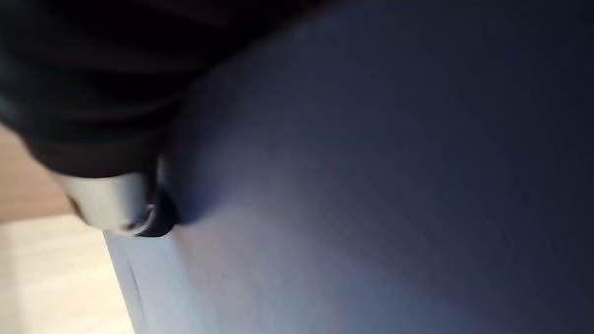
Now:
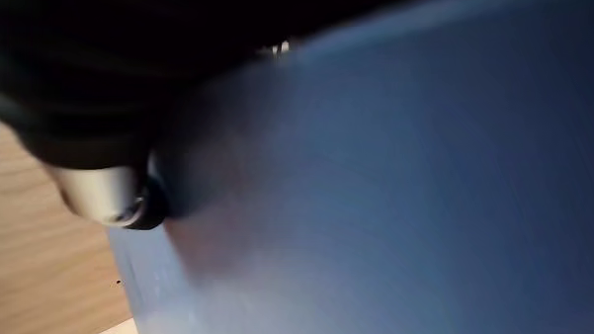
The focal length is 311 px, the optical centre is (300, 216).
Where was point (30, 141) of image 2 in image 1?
on the gripper
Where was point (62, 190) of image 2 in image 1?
on the gripper
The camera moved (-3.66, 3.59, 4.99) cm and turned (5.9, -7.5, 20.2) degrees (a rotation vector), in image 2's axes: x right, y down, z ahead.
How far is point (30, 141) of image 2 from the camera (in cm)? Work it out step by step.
In image 1: it moves with the camera, so can't triangulate
Depth by eye ≈ 6.2 cm
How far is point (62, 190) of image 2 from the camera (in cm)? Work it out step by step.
In image 1: it moves with the camera, so can't triangulate
Depth by eye ≈ 7.8 cm
